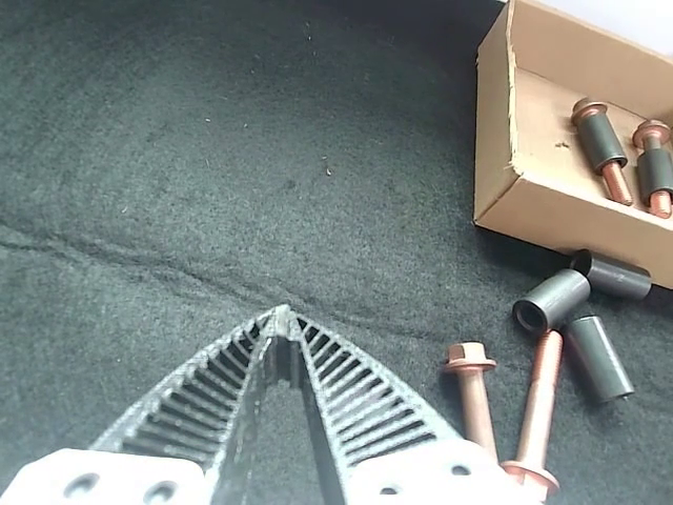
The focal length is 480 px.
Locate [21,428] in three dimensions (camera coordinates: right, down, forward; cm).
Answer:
(-8.9, 5.3, 13.9)

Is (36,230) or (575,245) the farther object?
(575,245)

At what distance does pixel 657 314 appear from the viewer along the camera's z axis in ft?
0.785

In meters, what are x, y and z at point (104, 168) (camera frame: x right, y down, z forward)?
(-0.089, -0.031, 0.191)

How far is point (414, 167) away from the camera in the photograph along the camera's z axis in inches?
9.56

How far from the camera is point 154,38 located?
235 millimetres

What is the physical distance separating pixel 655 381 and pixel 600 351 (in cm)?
4.3

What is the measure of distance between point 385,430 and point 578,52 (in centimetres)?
30.8

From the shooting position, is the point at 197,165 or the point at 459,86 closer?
the point at 197,165

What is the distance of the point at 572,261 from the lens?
0.771 feet

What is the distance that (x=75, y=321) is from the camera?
0.159m

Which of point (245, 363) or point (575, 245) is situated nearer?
point (245, 363)

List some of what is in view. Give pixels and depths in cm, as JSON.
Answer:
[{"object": "black cloth table", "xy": [211, 159], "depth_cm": 20.9}, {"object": "shallow brown cardboard box", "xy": [494, 126], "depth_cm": 24.3}]

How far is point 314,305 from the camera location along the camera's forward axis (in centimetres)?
18.8

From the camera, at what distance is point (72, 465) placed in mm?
70

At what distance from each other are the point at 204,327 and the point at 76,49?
0.476 ft

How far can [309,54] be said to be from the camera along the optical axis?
0.263 m

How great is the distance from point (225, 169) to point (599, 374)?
0.179m
